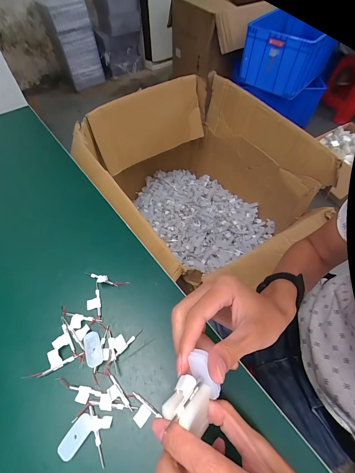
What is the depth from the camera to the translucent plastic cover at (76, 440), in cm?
26.0
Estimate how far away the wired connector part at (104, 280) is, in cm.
36.5
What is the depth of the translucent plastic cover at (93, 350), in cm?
30.9
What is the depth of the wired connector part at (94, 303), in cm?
34.7
